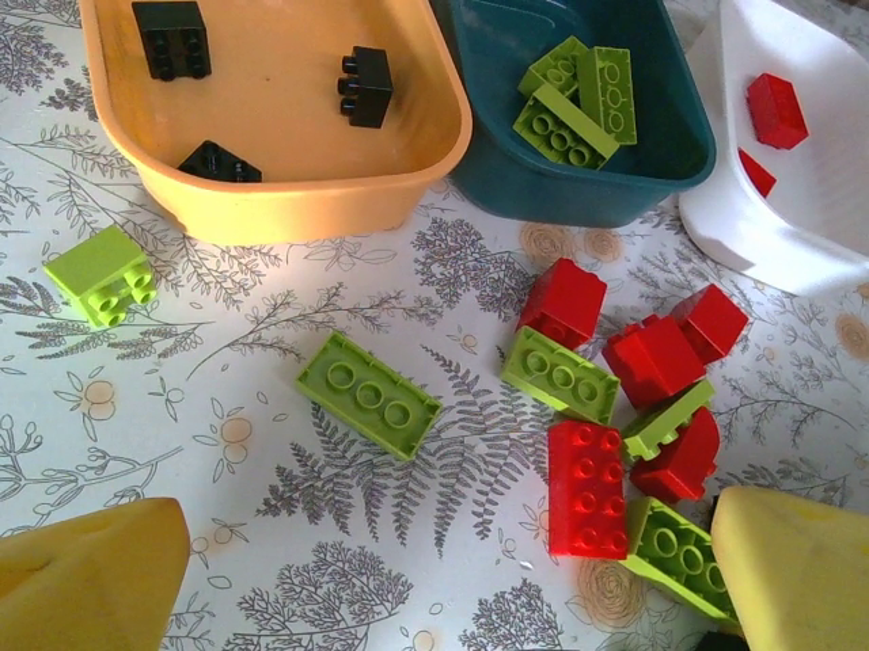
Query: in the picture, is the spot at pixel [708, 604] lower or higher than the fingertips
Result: lower
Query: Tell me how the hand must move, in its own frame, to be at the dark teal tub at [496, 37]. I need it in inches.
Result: 1.6 inches to the right, 3.7 inches up, 15.0 inches forward
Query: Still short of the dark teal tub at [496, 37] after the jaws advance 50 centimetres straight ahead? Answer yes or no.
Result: no
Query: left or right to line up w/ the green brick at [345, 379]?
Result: left
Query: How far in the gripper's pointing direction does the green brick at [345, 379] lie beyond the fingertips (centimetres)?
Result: roughly 14.2 centimetres
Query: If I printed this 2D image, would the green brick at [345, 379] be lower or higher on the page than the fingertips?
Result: higher
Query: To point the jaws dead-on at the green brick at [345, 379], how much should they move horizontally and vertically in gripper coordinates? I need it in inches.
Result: 1.8 inches to the left, 2.3 inches down
